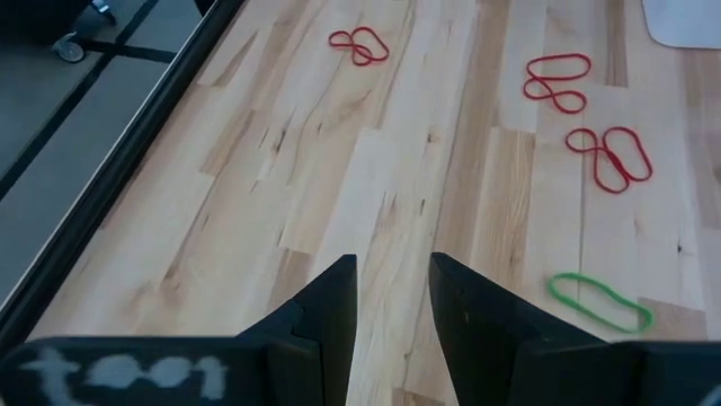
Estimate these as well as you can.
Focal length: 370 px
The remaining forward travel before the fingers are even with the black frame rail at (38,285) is 7.3 inches.
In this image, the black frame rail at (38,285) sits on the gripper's left.
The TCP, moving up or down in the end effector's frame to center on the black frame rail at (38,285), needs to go 4.9 inches down.
